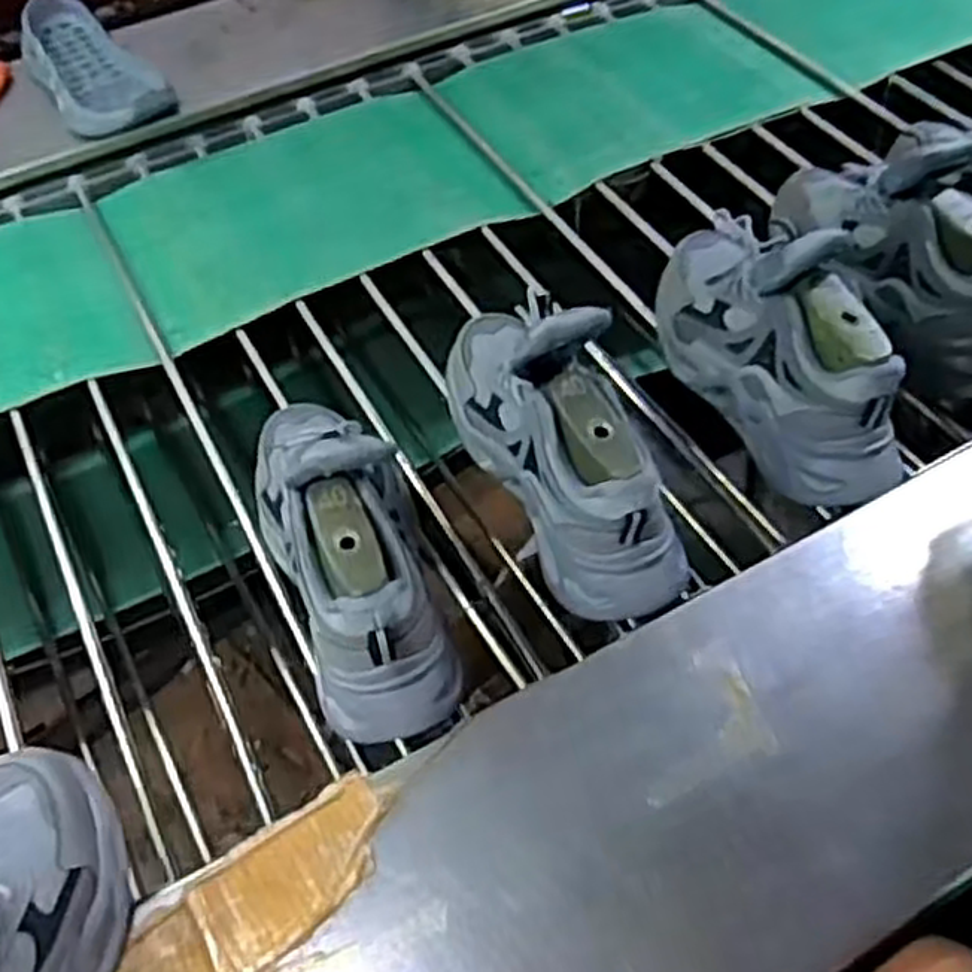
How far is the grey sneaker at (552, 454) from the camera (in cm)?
76.5
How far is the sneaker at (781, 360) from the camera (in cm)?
82.2
